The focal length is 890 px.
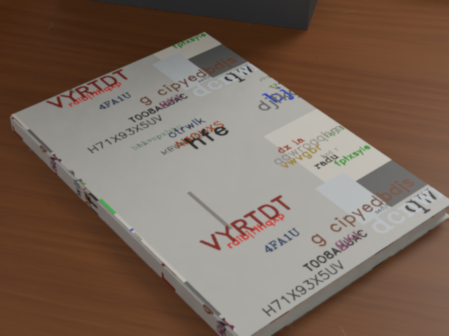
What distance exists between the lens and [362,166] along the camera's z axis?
0.47 metres

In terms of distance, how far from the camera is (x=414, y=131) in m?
0.51

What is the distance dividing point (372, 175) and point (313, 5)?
175 millimetres

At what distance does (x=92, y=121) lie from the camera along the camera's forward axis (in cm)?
49.4

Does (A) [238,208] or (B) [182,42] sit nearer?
(A) [238,208]

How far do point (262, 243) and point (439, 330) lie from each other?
90mm

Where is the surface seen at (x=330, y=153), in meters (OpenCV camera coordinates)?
(0.056, -0.008, 0.474)

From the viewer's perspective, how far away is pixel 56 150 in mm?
475

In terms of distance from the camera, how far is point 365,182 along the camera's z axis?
457mm

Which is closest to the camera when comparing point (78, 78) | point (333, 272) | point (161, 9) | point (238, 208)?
point (333, 272)

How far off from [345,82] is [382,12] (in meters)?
0.09

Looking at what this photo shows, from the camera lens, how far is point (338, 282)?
1.359 feet

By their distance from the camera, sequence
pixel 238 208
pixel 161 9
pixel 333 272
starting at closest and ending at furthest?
pixel 333 272
pixel 238 208
pixel 161 9

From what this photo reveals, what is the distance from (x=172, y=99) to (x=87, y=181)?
0.08 metres

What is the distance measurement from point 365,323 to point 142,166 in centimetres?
14.4

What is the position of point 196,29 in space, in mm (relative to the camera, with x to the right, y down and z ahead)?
(-19, -92, 587)

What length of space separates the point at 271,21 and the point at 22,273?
0.838ft

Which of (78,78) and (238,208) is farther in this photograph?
(78,78)

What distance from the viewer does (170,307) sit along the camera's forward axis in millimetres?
407

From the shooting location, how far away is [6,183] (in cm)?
47.1

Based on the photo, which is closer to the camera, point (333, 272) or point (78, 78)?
point (333, 272)

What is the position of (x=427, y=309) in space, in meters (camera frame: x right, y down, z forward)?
(0.093, 0.065, 0.407)

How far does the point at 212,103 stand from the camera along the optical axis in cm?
50.7
